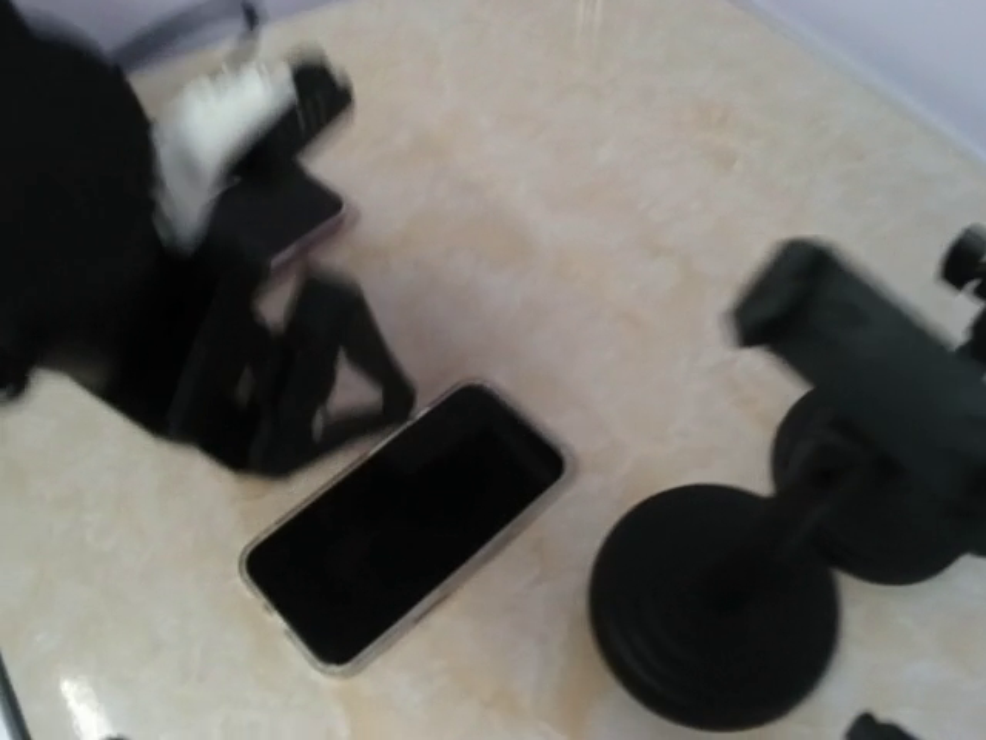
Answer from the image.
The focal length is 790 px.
the dark phone @ (358, 561) real-world length = 0.145m
distance from camera to the dark phone @ (358, 561) = 0.336m
